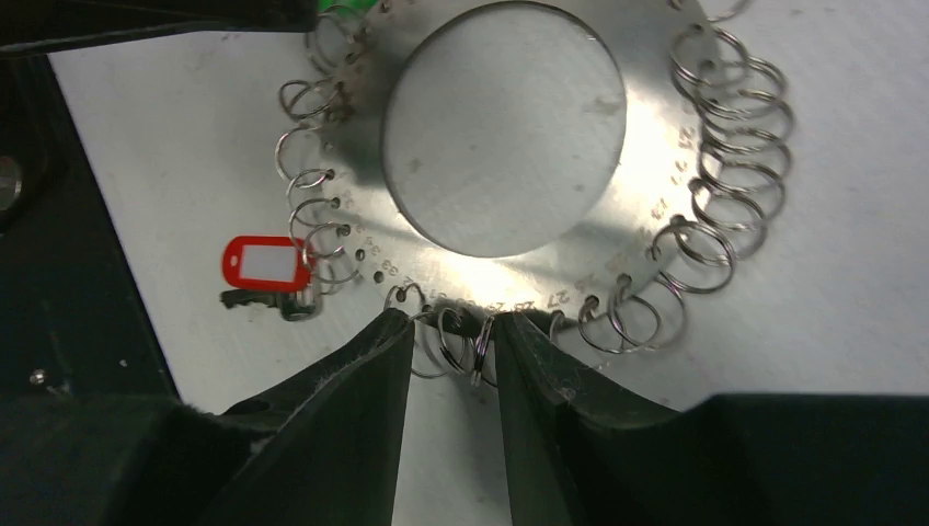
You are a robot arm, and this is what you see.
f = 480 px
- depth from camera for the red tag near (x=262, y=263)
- The red tag near (x=262, y=263) sits about 8 in away.
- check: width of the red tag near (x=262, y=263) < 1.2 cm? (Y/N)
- N
